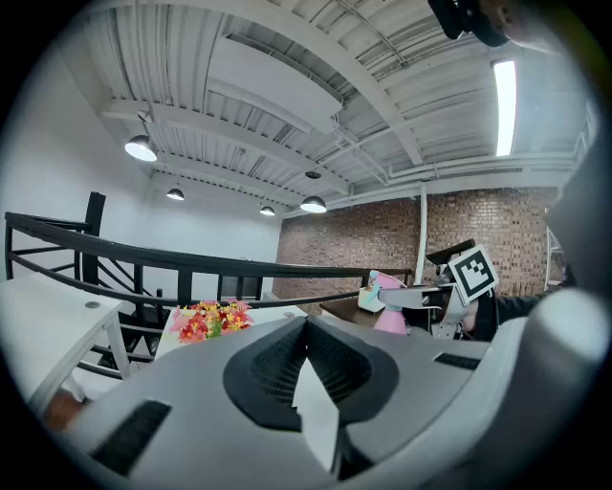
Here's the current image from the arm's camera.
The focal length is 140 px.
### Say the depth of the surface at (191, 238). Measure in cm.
393.9 cm

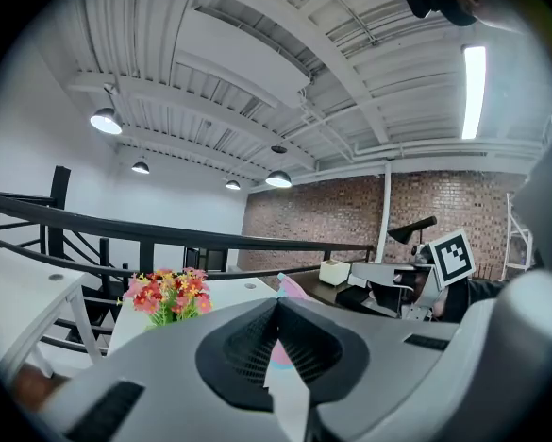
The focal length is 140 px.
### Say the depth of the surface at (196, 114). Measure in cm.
188.2 cm

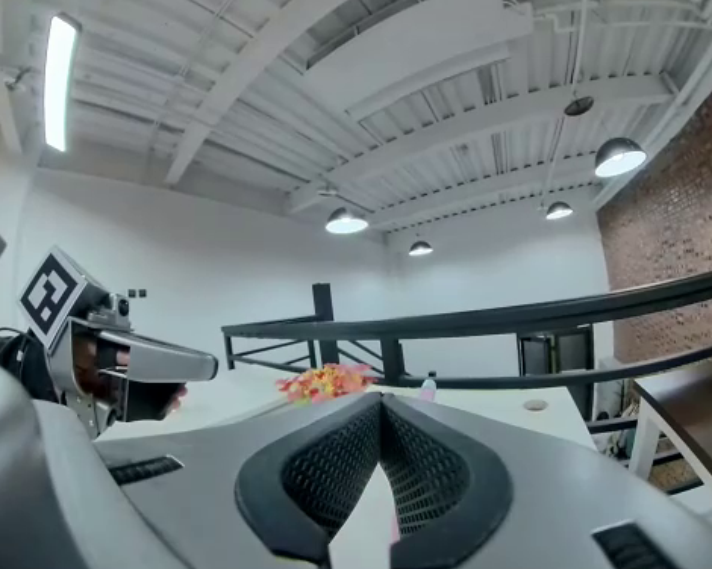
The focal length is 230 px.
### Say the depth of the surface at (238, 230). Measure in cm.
310.5 cm

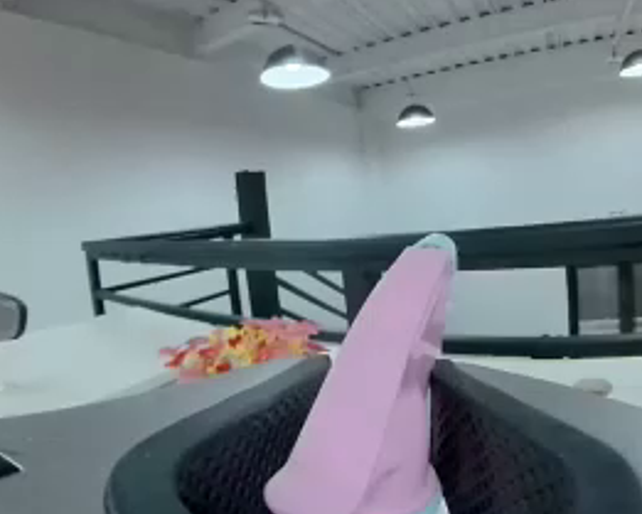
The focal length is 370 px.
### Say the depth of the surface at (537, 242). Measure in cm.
57.1 cm

